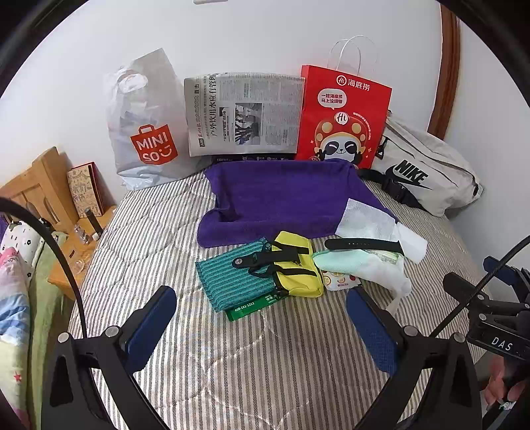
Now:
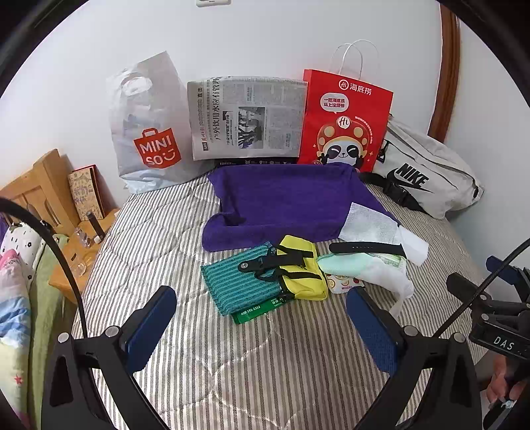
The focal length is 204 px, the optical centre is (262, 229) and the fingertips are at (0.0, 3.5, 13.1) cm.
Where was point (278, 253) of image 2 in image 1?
[273, 249]
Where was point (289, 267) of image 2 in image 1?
[283, 263]
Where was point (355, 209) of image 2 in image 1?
[352, 206]
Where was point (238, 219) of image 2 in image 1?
[233, 215]
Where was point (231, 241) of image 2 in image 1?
[226, 237]
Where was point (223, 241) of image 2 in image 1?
[218, 237]
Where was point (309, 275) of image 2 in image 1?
[304, 271]
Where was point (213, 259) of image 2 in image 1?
[208, 255]
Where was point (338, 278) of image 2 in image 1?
[334, 274]
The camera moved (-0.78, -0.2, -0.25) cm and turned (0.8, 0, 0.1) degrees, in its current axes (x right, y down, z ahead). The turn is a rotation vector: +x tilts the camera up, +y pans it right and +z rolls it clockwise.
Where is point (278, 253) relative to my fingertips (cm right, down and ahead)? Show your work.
Same point in image 1: (273, 249)
Lens distortion: small
With the camera's turn undone = (273, 249) rotated by (-0.8, 0, -0.1) degrees = (273, 252)
Shift in x = 273 - 278 = -5 px, too small to triangulate
Depth ≈ 29.2 cm
Right of the camera = (x - centre x) · depth / focal length = (278 - 262) · 29.2 / 204 = 2.3 cm
Down from the camera = (y - centre y) · depth / focal length = (253 - 229) · 29.2 / 204 = 3.4 cm
From the fingertips = (right, down, depth) - fingertips = (2.3, 3.4, 29.2) - (0.0, 3.5, 13.1) = (2.3, -0.1, 16.1) cm
Would closing now pinch that exact spot? no
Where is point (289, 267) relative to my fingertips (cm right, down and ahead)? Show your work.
Same point in image 1: (283, 263)
Lens distortion: small
With the camera's turn undone = (283, 263) rotated by (-0.8, 0, -0.1) degrees = (283, 266)
Shift in x = 283 - 289 = -6 px, too small to triangulate
Depth ≈ 27.4 cm
Right of the camera = (x - centre x) · depth / focal length = (289 - 262) · 27.4 / 204 = 3.6 cm
Down from the camera = (y - centre y) · depth / focal length = (267 - 229) · 27.4 / 204 = 5.1 cm
From the fingertips = (right, down, depth) - fingertips = (3.6, 5.1, 27.4) - (0.0, 3.5, 13.1) = (3.6, 1.6, 14.3) cm
Would closing now pinch that exact spot? no
